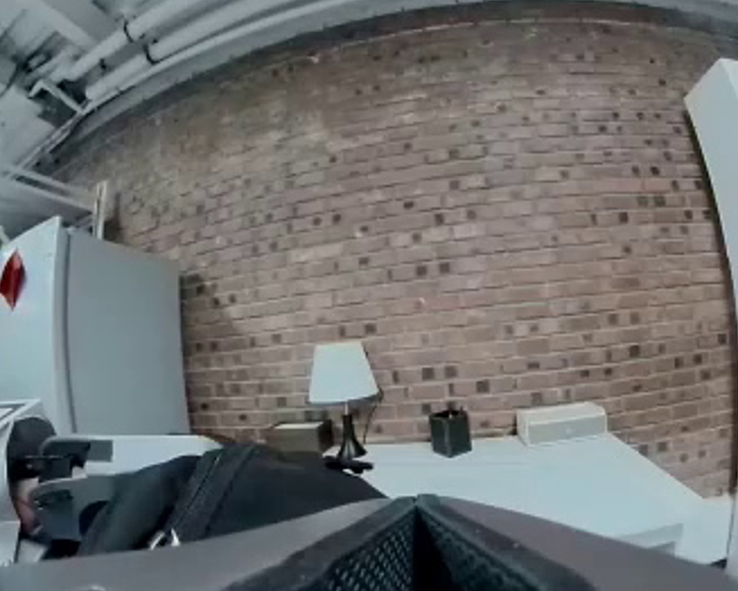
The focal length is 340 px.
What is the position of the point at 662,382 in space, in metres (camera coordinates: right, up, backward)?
(0.997, -0.282, -0.887)

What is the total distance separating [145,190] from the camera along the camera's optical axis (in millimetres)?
1603

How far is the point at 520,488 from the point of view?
0.630 meters

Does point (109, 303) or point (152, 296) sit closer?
point (109, 303)

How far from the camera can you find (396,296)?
3.862 feet

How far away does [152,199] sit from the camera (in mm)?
1578

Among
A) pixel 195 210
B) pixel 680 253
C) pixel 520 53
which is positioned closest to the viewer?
pixel 680 253

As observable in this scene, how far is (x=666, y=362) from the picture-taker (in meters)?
0.892

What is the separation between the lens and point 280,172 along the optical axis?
1371mm

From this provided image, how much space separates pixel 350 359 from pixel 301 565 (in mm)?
982

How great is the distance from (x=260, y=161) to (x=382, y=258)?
70.2 centimetres

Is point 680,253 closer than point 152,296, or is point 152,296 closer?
point 680,253

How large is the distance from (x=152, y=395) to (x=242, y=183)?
3.018ft

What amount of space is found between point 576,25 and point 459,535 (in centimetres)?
183.4

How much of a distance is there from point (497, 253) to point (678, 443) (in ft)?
3.130

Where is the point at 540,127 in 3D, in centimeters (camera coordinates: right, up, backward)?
(61.5, 63.9, -111.1)

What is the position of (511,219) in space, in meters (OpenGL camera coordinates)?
(0.482, 0.268, -1.102)

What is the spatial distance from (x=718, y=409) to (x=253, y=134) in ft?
7.123

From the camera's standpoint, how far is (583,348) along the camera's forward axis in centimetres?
98.4

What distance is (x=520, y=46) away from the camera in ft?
3.842

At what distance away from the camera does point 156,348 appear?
1.221m

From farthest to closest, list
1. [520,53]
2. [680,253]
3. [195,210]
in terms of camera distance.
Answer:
[195,210] > [520,53] > [680,253]
